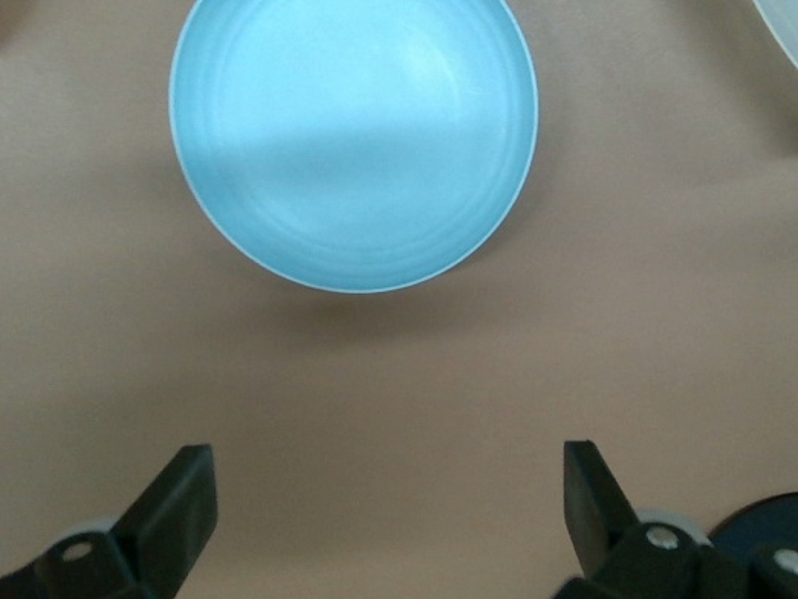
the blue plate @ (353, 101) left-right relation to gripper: left
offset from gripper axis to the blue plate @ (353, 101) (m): 0.03 to the left; 0.11 up
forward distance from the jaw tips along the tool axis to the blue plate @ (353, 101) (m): 0.19
